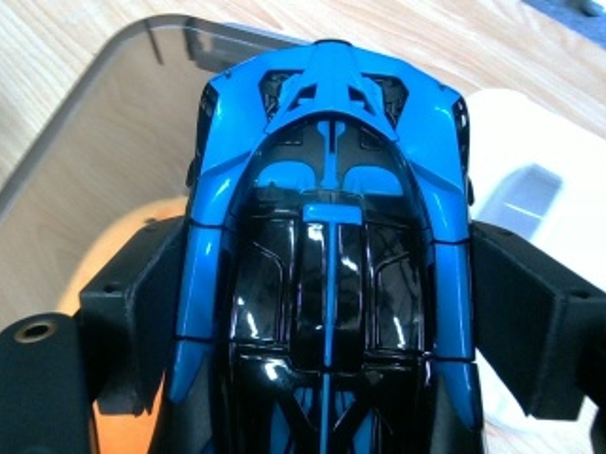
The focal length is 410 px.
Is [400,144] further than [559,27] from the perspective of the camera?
No

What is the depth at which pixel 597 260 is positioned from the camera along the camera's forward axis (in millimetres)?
311

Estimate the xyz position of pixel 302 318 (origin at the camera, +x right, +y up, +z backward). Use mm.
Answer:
(0, -17, -77)

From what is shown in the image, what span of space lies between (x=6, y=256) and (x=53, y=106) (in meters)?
0.138

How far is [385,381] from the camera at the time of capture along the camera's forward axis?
0.247 ft

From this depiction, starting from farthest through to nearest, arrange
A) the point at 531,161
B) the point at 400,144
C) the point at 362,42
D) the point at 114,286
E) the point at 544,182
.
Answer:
the point at 362,42 → the point at 531,161 → the point at 544,182 → the point at 400,144 → the point at 114,286

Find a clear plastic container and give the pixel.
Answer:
[21,210]

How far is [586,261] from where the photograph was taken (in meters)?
0.310

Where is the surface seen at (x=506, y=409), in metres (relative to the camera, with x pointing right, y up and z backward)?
(0.129, -0.116, -0.267)

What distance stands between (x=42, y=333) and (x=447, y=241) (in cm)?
7.3

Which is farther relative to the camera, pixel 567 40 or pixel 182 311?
pixel 567 40

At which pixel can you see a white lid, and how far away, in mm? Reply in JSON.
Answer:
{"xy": [563, 190], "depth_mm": 331}

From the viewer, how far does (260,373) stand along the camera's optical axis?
0.075 meters

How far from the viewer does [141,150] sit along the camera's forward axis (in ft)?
1.079

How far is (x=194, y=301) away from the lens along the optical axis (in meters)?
0.077

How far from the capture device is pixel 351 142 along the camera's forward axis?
0.292 feet

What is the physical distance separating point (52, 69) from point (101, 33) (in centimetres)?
5.8

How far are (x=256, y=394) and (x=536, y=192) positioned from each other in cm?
28.7

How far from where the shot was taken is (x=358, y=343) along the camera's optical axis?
0.248 ft
